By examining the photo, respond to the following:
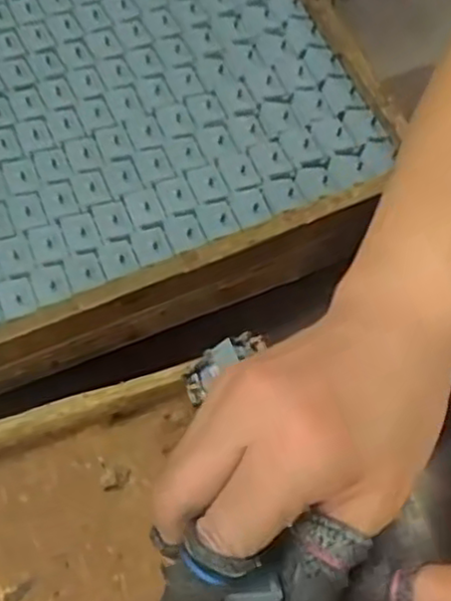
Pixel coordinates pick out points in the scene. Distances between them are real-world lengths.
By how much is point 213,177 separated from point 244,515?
316 mm

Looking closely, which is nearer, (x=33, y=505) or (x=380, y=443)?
(x=380, y=443)

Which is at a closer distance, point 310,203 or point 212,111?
point 310,203

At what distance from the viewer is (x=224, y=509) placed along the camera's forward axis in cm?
21.8

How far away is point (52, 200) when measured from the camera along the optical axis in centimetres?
49.5

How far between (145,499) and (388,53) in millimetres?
937

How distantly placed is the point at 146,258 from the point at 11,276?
90mm

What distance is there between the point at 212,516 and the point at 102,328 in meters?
0.27

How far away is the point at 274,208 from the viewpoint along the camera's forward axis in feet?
1.56

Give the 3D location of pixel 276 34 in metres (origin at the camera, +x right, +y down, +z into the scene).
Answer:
(0.039, -0.195, 0.560)

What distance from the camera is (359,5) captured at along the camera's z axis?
1203 millimetres

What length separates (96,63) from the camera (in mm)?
555

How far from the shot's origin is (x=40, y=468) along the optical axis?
44.6cm

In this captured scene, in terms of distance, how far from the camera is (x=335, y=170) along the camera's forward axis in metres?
0.49

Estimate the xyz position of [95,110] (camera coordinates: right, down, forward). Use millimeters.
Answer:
(-94, -132, 532)

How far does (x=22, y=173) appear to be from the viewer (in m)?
0.51

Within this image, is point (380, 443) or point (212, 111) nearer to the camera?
point (380, 443)

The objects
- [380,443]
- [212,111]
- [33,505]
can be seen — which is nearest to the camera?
[380,443]

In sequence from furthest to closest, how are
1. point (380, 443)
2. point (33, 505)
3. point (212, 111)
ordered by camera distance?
point (212, 111), point (33, 505), point (380, 443)

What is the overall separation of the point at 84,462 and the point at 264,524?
0.847ft

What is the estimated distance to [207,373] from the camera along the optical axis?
44.9 cm

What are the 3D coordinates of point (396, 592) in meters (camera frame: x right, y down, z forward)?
(0.059, 0.100, 0.223)

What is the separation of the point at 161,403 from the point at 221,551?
25.9 cm
